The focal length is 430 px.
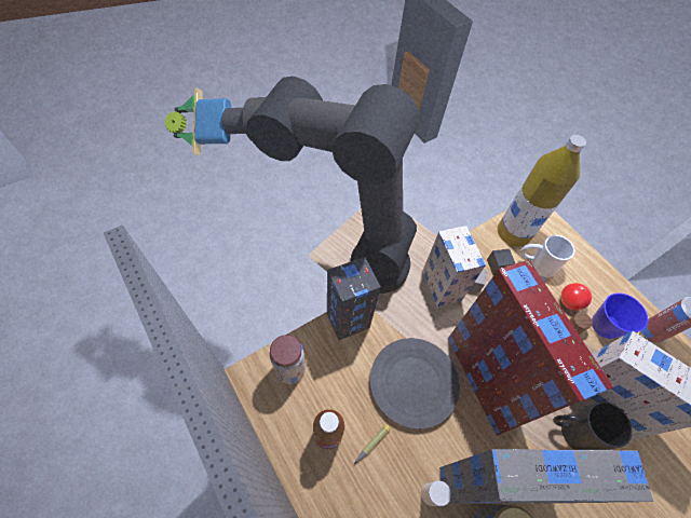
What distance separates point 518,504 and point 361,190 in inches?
24.93

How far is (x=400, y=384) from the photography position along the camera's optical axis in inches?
34.09

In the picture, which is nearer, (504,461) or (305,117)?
(504,461)

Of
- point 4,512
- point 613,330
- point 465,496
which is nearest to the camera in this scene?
point 465,496

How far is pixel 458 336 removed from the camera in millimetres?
868

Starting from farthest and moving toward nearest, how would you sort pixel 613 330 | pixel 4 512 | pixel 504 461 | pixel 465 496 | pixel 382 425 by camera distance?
1. pixel 4 512
2. pixel 613 330
3. pixel 382 425
4. pixel 465 496
5. pixel 504 461

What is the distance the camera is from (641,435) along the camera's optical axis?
31.65 inches

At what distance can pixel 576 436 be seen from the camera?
0.80m

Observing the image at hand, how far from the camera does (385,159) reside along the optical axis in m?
0.63

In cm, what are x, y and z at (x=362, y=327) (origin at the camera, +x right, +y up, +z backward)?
(3.5, -14.5, -90.2)

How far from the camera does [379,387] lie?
0.85 meters

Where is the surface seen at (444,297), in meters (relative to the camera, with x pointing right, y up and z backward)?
(0.213, -0.083, -0.919)

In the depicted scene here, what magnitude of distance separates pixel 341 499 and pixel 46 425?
138.5 centimetres

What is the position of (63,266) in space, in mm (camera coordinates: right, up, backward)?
(-1268, -32, -1916)

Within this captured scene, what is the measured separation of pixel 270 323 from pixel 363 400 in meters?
1.04

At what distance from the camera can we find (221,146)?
232.4 centimetres

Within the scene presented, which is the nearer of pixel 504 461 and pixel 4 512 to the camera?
pixel 504 461

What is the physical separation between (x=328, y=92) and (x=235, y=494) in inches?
100.65

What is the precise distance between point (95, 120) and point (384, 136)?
7.754 ft

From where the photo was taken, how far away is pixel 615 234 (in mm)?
2146

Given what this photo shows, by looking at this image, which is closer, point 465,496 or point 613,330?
point 465,496

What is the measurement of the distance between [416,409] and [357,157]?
0.51m

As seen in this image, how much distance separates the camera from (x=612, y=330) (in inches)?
35.29
